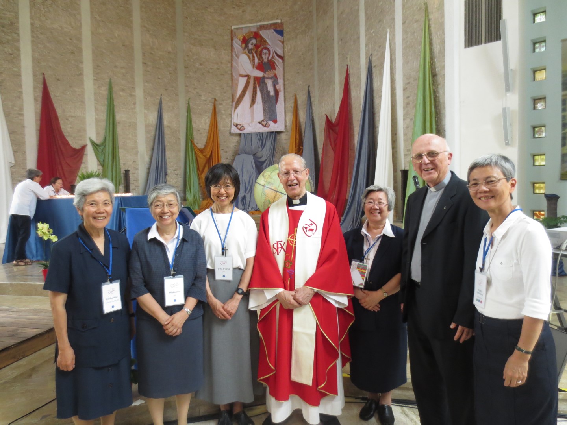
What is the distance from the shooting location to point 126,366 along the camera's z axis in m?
2.01

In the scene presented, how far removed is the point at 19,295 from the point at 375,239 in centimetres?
482

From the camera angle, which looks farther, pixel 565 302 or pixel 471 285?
pixel 565 302

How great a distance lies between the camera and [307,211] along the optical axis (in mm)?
2418

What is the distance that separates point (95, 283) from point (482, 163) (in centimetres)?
193

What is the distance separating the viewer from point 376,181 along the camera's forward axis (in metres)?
7.29

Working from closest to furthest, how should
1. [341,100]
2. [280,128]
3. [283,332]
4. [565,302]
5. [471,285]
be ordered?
[471,285]
[283,332]
[565,302]
[341,100]
[280,128]

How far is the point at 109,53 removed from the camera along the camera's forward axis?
1078 centimetres

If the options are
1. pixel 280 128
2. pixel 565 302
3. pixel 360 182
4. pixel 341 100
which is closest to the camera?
pixel 565 302

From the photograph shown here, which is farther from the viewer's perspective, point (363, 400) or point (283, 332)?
point (363, 400)

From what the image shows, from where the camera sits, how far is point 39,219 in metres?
5.86

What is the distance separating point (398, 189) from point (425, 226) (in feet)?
18.4

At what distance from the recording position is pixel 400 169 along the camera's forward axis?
7.27 metres

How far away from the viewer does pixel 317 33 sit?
11.5 m

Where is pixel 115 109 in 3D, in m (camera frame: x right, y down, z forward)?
(-5.01, -3.07, 10.92)

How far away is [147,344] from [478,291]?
174 cm

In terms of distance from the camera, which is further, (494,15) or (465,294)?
(494,15)

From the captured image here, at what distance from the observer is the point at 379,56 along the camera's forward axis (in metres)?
7.85

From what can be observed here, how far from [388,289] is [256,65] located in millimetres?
11901

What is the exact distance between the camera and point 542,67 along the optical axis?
514 centimetres

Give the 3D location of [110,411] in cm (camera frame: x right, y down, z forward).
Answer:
(-92, 106, 194)

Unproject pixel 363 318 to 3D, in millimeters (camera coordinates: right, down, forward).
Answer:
(527, 701, 2412)

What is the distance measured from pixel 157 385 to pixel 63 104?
1000 cm
